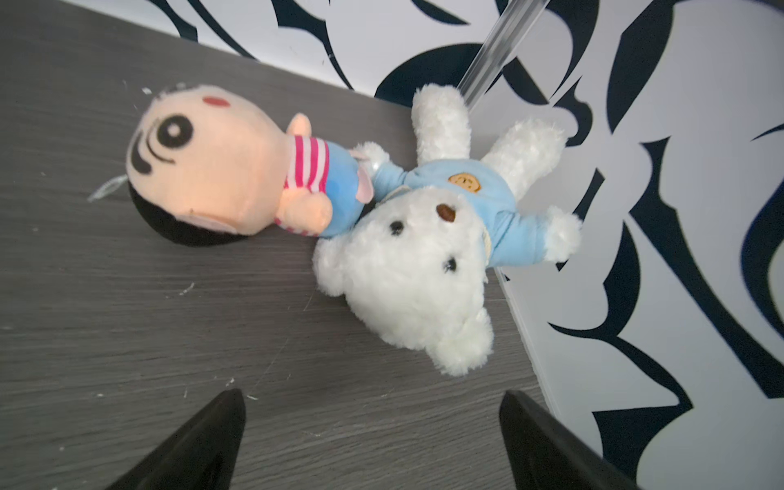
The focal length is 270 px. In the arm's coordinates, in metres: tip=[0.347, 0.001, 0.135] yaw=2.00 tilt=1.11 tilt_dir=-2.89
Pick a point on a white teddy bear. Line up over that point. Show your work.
White teddy bear: at (408, 271)
Going straight down, the gripper lands at: (317, 430)
Offset right in the picture ~ 0.037 m
Offset up in the picture ~ 0.082 m
Picture right, in the arm's axes = (cos(yaw), sin(yaw)) = (cos(2.00), sin(2.00)) = (-0.416, 0.909)
Picture up, in the arm's axes = (-sin(yaw), cos(yaw)) = (-0.909, -0.416)
Move = offset right * picture right + offset up * picture up = 0.037 * (-0.416, 0.909) + 0.082 * (-0.909, -0.416) = (-0.090, 0.000) m
Target = tip + move = (0.347, 0.001) + (-0.090, 0.000) = (0.257, 0.001) m
Distance to move = sqrt((-0.090)**2 + 0.000**2) = 0.090 m
Lined up before moving (within 0.02 m)? 0.090 >= 0.02, so no
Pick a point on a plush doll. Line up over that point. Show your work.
Plush doll: at (221, 170)
Going straight down, the gripper lands at: (317, 430)
Offset right in the picture ~ -0.086 m
Offset up in the picture ~ 0.112 m
Picture right, in the arm's axes = (cos(yaw), sin(yaw)) = (cos(2.00), sin(2.00)) = (-0.416, 0.909)
Picture up, in the arm's axes = (-sin(yaw), cos(yaw)) = (-0.909, -0.416)
Move = offset right * picture right + offset up * picture up = -0.086 * (-0.416, 0.909) + 0.112 * (-0.909, -0.416) = (-0.066, -0.125) m
Target = tip + move = (0.347, 0.001) + (-0.066, -0.125) = (0.281, -0.124) m
Distance to move = sqrt((-0.066)**2 + (-0.125)**2) = 0.141 m
Lined up before moving (within 0.02 m)? 0.141 >= 0.02, so no
